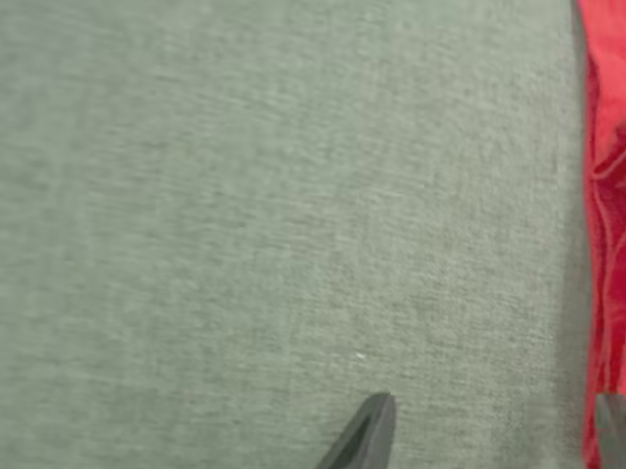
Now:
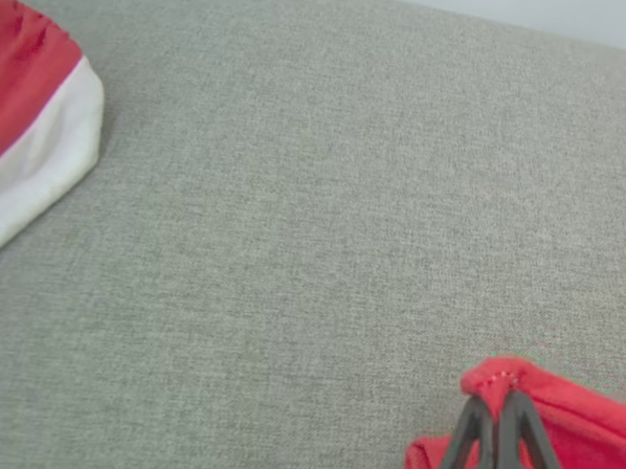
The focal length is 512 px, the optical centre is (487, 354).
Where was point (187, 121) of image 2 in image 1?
out of view
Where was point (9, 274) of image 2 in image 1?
out of view
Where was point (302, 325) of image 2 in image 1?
out of view
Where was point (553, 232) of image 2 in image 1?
out of view
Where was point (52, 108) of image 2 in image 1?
out of view
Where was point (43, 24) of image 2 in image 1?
out of view
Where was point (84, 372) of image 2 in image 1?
out of view
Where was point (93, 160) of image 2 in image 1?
out of view
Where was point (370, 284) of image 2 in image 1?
out of view
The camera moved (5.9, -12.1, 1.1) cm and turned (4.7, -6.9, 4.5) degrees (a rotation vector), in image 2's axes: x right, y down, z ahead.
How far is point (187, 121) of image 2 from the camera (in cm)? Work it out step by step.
Match in image 1: out of view, so can't triangulate
Depth by eye ≈ 19.8 cm
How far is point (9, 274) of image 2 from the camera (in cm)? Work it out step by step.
Match in image 1: out of view, so can't triangulate
Depth by eye ≈ 15.3 cm
